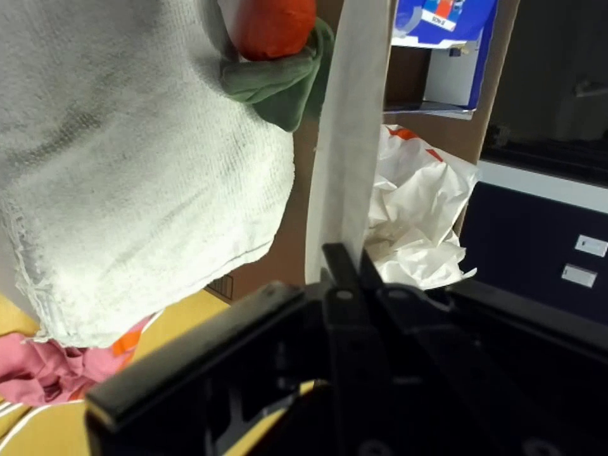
Question: Guess how far the spot at pixel (563, 194) is from the lens. I need it in cm.
Answer: 247.5 centimetres

Question: Tell me the distance between the spot at pixel (189, 232) and the spot at pixel (198, 281). I need it in cm.
Answer: 6.0 centimetres

Question: Need the farther of the spot at pixel (198, 281) and the spot at pixel (549, 259) from the camera.
Answer: The spot at pixel (549, 259)

Question: From the viewpoint of this shot, is the spot at pixel (137, 95) under 84 centimetres away? (Y/N)
Answer: Y

Question: Is the separation between the spot at pixel (189, 232) and the camera under 70 centimetres? (Y/N)
Answer: Y

